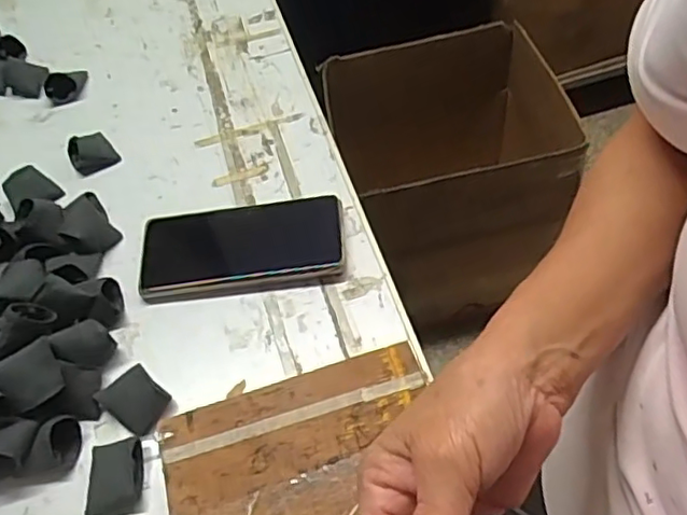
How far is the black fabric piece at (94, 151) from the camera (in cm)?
59.6
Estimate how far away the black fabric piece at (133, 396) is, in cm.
44.6
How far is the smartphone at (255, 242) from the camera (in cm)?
52.2
